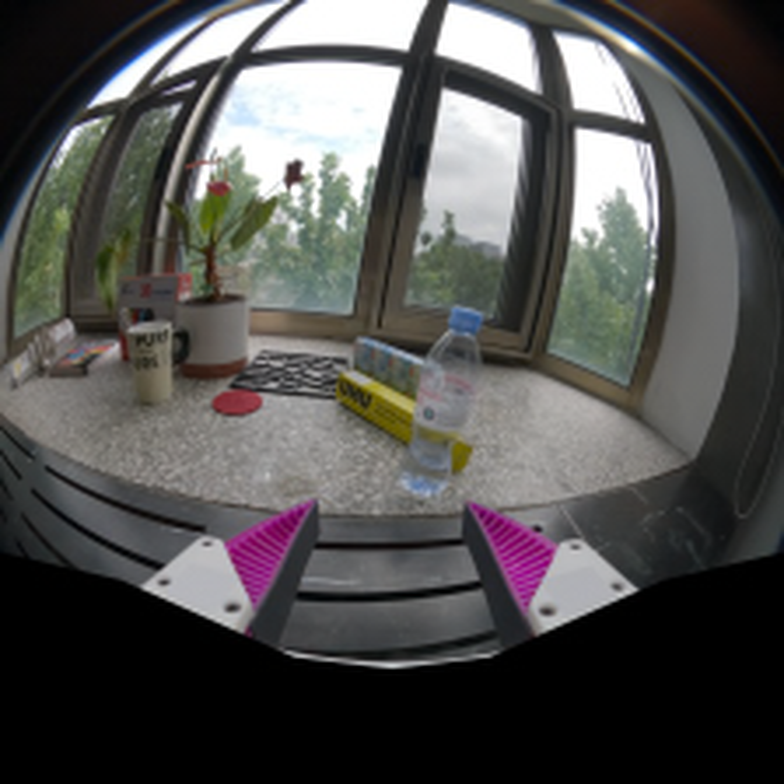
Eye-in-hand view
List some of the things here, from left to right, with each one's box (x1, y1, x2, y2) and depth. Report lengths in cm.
1. green potted plant: [94, 154, 301, 378]; 50.0 cm
2. red and white box: [119, 273, 192, 322]; 50.2 cm
3. white mug: [126, 322, 189, 402]; 37.8 cm
4. white flower pot: [175, 294, 248, 378]; 51.2 cm
5. red round coaster: [214, 392, 262, 416]; 45.9 cm
6. black patterned mat: [231, 350, 350, 399]; 63.8 cm
7. yellow box: [336, 371, 472, 472]; 49.2 cm
8. blue box: [354, 336, 378, 378]; 62.3 cm
9. clear plastic water bottle: [399, 308, 483, 497]; 29.1 cm

